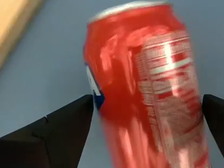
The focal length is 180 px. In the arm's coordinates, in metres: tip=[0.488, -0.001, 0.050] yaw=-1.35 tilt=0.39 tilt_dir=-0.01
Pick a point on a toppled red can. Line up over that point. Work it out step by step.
Toppled red can: pixel (146, 81)
Spot straight below the gripper: (147, 101)
Gap right in the image ≈ -0.006 m
Gap up in the image ≈ 0.014 m
Image right, in the arm's axes = (cos(yaw), sin(yaw)) = (cos(-1.35), sin(-1.35)) = (0.219, -0.976)
Image up, in the arm's axes = (-sin(yaw), cos(yaw)) = (0.976, 0.219)
Move = gap right × image right + gap up × image up = -0.006 × (0.219, -0.976) + 0.014 × (0.976, 0.219) = (0.012, 0.009) m
Goal = tip + move = (0.488, -0.001) + (0.012, 0.009) = (0.500, 0.008) m
Length of the move = √(0.012² + 0.009²) = 0.015 m
Already lined up (within 0.02 m)? 0.015 < 0.02, so yes
